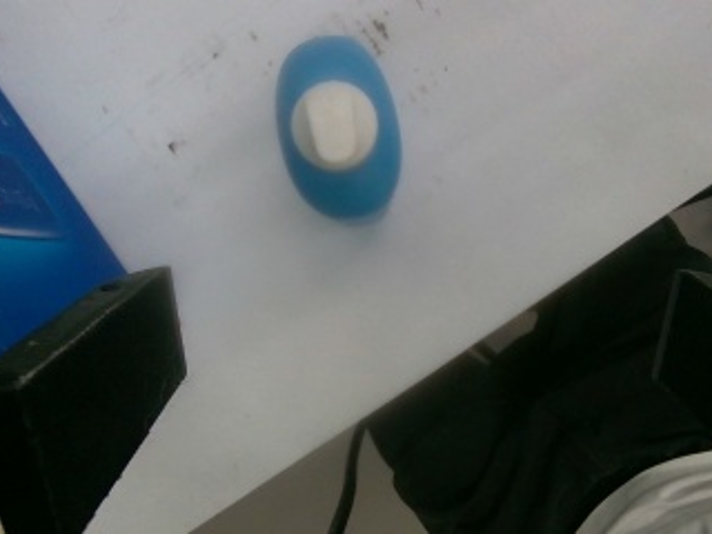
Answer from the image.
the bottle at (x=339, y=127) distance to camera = 18 cm.
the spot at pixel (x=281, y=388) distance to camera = 39 cm.
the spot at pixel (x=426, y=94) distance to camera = 36 cm.
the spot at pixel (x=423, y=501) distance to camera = 49 cm.
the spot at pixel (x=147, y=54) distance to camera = 37 cm.
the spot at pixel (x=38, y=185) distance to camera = 34 cm.
